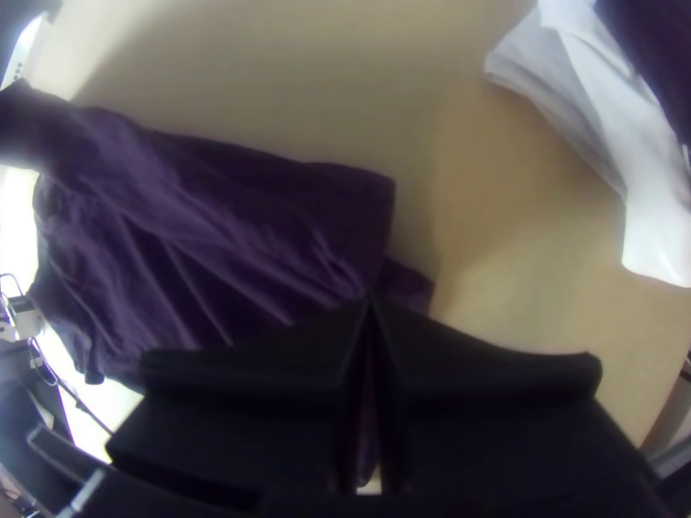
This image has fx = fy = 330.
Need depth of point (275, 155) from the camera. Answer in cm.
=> 26.6 cm
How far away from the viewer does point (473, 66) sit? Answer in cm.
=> 22.3 cm
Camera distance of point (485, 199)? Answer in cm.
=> 23.5 cm
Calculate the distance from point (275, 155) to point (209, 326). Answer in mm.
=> 157 mm
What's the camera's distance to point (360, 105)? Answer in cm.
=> 24.7 cm
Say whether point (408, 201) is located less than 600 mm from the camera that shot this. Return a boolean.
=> True
